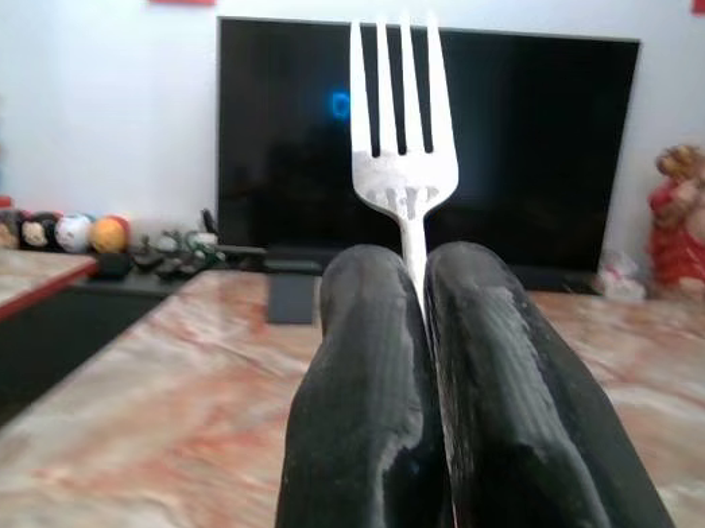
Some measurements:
In the depth comparison of the point at [224, 313] and the point at [306, 423], the closer one is the point at [306, 423].
Of the point at [647, 327] and the point at [334, 344], the one farther from the camera is the point at [647, 327].
The distance separating the point at [685, 326] and the point at [334, 344] is roughly 91.3 cm.
From the lens, the point at [165, 403] is about 47.1 cm away.
Relative to the camera, the point at [495, 365] sits at a depth of 6.5 cm.
In camera coordinates, the point at [685, 326] has a depth of 83.1 cm.
